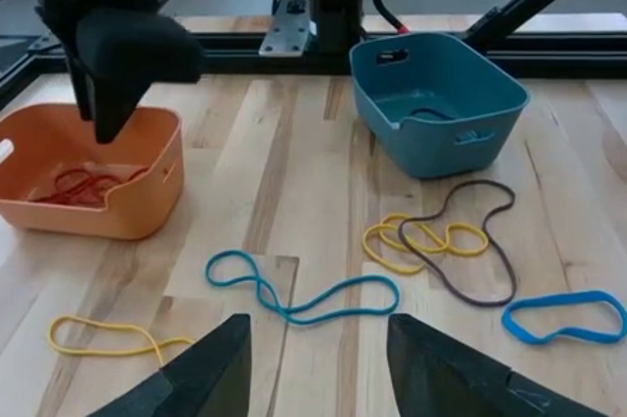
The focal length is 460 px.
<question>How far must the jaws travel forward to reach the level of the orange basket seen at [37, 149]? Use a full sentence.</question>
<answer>The axial distance from the jaws to the orange basket seen at [37, 149] is 30.0 cm.</answer>
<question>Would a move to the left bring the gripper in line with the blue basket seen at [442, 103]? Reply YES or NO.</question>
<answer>NO</answer>
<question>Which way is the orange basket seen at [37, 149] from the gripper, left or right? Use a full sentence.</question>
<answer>With respect to the fingers, the orange basket seen at [37, 149] is located on the left.</answer>
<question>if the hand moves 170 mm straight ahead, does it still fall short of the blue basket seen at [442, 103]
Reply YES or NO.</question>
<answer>YES</answer>
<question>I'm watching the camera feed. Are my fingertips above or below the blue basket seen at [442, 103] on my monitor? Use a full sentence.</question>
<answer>The fingertips appear below the blue basket seen at [442, 103] in the 2D image.</answer>
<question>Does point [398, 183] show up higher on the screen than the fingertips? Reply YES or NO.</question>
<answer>YES.</answer>
